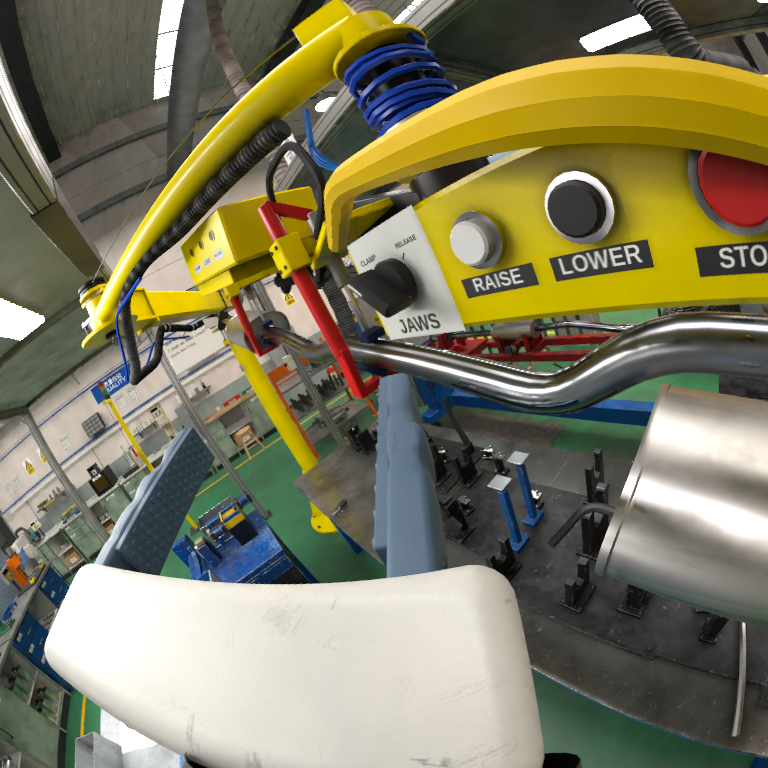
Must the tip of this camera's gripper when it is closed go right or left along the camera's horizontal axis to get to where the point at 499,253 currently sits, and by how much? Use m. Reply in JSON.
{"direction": "right", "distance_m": 0.057}

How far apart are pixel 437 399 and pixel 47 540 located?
7061mm

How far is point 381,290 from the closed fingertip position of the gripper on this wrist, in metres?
0.103

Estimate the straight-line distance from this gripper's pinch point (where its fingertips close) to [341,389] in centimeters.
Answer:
419.3

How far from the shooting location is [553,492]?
1096mm

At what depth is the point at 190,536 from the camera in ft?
11.461

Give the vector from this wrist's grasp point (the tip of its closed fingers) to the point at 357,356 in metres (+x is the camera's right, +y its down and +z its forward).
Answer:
(-0.049, -0.056, 0.461)

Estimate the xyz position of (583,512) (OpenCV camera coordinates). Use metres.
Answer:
(0.195, 0.126, 0.269)

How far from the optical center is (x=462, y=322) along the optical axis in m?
0.205

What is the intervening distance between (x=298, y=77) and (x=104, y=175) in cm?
766.6

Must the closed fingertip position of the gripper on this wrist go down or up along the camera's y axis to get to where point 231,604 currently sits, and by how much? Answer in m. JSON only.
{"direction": "down", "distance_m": 0.036}

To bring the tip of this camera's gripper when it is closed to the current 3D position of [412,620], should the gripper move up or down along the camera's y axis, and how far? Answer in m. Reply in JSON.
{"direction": "down", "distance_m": 0.029}

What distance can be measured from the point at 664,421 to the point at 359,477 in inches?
68.02

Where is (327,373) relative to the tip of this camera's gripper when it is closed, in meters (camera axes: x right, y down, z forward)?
(-1.165, -0.223, 6.664)

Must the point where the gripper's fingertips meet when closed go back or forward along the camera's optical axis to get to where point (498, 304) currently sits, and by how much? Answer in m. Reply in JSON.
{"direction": "forward", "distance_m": 0.040}

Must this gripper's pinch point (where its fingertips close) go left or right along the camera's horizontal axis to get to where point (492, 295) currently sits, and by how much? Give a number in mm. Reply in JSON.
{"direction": "right", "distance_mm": 60}

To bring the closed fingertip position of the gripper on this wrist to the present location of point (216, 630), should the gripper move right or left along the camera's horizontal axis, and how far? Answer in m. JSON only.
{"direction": "left", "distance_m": 0.032}

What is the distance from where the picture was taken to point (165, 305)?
1327mm

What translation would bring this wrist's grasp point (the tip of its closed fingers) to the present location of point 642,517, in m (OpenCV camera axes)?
(0.206, 0.100, 0.058)

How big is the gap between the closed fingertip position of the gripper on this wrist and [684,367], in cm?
24.0
